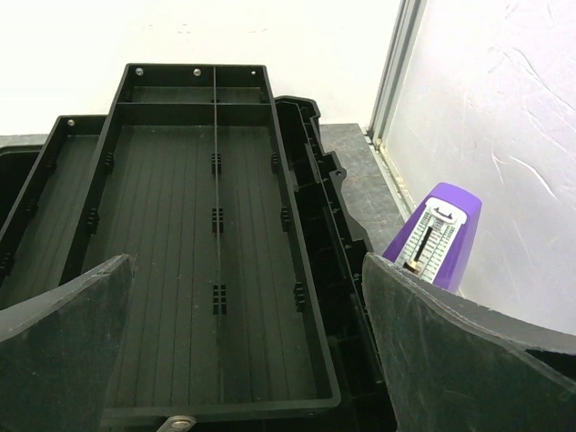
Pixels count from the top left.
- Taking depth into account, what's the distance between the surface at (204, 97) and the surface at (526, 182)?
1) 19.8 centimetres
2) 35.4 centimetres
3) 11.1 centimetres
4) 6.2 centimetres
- 2) 35.4 centimetres
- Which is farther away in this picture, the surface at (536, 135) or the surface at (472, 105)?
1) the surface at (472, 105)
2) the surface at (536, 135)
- 1) the surface at (472, 105)
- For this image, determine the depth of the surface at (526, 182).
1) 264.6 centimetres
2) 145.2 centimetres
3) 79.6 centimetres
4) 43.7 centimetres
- 4) 43.7 centimetres
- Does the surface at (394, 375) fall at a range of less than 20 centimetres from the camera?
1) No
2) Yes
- 2) Yes
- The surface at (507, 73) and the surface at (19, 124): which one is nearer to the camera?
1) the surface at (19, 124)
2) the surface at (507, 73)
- 2) the surface at (507, 73)
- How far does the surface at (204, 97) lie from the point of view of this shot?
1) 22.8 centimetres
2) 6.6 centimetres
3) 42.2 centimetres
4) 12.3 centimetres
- 3) 42.2 centimetres
